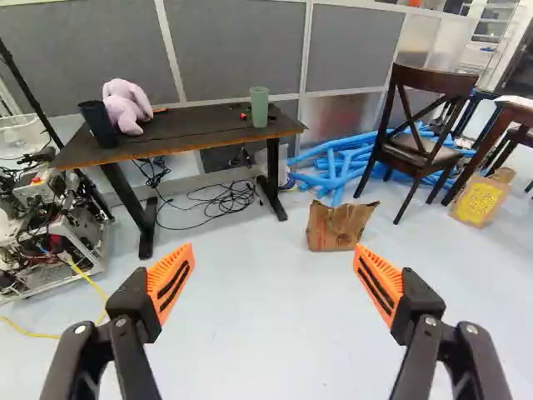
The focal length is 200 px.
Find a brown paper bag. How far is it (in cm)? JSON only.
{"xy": [331, 230], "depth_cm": 114.2}
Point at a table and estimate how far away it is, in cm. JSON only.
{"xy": [201, 125], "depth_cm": 103.0}
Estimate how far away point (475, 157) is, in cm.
131.0
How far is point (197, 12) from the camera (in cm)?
102.7
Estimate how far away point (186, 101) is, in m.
1.259
